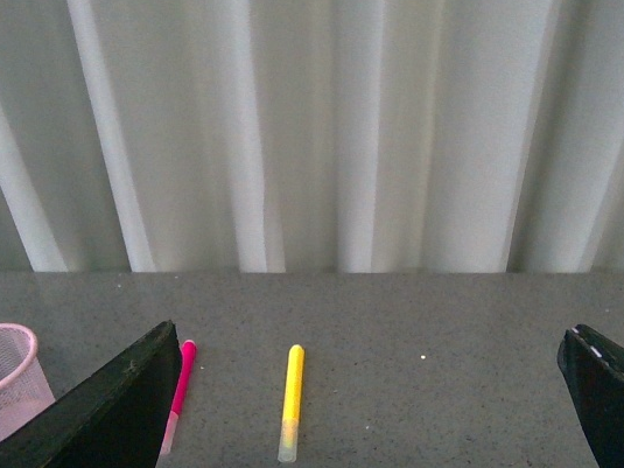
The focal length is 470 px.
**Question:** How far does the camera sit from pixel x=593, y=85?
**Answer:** 52.4cm

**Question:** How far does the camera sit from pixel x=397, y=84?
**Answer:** 53.5cm

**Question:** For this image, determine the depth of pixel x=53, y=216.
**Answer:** 62.8cm

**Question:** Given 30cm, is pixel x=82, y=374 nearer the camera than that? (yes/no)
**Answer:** no

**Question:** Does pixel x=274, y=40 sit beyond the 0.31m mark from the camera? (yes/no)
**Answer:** yes

